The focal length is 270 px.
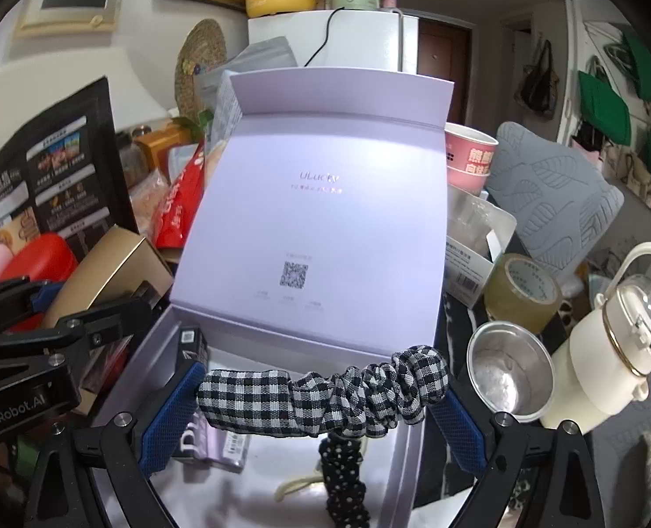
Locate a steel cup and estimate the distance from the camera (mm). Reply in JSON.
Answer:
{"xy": [509, 378], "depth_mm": 203}

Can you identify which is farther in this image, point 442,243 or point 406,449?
point 442,243

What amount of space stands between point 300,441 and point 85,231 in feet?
0.95

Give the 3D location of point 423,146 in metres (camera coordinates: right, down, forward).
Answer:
(0.092, -0.111, 0.227)

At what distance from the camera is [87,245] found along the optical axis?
0.665 feet

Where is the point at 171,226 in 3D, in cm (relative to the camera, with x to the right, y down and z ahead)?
(-15.5, -4.0, 24.1)

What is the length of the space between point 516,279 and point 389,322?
22.5 cm

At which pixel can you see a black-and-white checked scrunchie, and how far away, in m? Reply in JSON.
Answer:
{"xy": [320, 400], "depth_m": 0.081}

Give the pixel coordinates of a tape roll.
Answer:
(522, 291)

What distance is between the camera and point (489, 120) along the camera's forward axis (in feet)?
7.49

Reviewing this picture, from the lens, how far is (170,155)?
35.6cm

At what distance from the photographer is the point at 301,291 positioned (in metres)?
0.20

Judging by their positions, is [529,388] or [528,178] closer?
[529,388]

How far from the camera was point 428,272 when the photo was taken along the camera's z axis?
0.19 metres

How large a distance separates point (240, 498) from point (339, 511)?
0.08m

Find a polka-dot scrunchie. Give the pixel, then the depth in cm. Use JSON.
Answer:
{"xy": [346, 488], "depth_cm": 12.2}

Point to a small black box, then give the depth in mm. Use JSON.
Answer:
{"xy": [192, 343], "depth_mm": 199}

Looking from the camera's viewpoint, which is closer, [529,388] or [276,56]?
[529,388]

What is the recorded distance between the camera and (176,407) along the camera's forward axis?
2.96 inches

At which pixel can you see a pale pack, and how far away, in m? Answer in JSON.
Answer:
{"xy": [219, 449], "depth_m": 0.155}

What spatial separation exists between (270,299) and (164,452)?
145 mm

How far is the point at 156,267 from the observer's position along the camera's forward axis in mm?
127

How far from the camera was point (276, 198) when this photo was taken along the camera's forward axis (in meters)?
0.23
